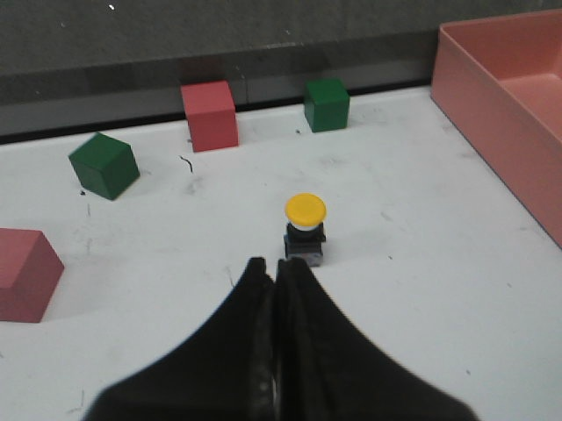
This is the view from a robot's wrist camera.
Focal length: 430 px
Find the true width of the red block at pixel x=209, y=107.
5.7 centimeters
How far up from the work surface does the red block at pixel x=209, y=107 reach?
6.2 centimeters
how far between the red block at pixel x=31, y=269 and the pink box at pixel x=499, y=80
65.8 centimeters
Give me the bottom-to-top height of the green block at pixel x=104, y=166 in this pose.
5.0 centimeters
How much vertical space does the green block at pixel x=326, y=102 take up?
5.2 centimeters
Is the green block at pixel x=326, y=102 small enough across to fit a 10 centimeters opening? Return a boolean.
true
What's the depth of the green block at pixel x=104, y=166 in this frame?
46.7 centimeters
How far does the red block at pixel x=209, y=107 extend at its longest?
8.4 centimeters
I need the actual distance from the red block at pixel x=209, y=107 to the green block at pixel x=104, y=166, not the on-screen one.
13.7 centimeters
